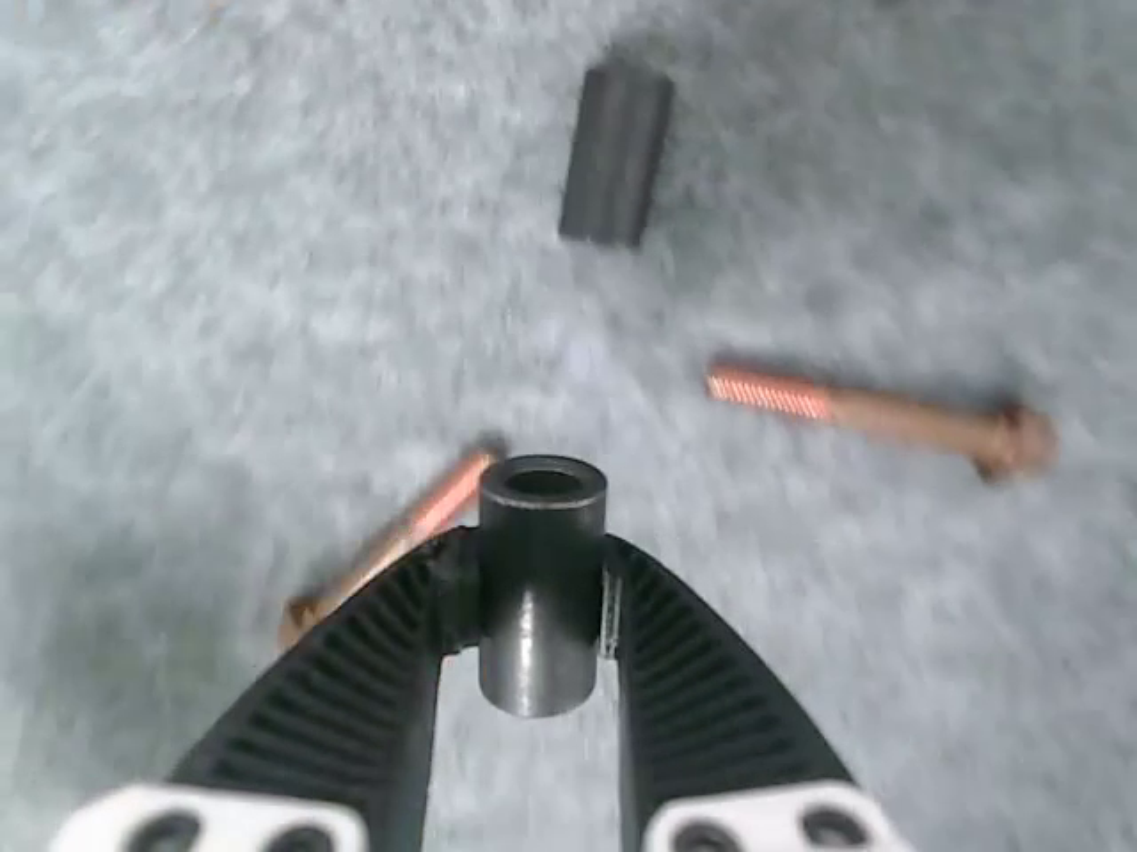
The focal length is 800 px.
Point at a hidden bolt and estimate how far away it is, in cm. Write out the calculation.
Location: (430, 512)
Edge pixels: (277, 640), (501, 454)
Size in the image = √((501 - 277)² + (640 - 454)²) = 291 px
True size ≈ 7.6 cm
Depth = focal length · true size / size in the image = 800 · 7.6 / 291 = 20.9 cm
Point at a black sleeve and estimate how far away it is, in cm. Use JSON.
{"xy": [537, 522], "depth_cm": 11.7}
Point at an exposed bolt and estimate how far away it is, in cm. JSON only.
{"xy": [871, 418], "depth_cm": 18.2}
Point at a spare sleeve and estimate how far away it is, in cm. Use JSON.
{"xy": [617, 155], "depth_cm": 15.7}
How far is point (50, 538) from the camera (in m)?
0.21
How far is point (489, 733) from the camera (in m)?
0.22
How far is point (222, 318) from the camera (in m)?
0.19
